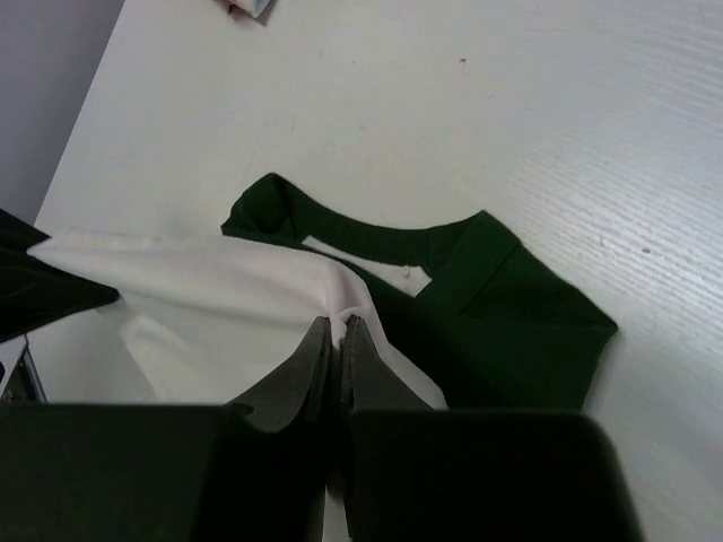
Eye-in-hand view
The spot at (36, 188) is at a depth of 0.654 meters.
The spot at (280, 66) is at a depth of 0.365 meters.
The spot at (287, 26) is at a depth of 0.366 meters.
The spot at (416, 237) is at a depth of 0.271 meters.
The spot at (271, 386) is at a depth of 0.086 meters.
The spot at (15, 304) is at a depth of 0.234 meters.
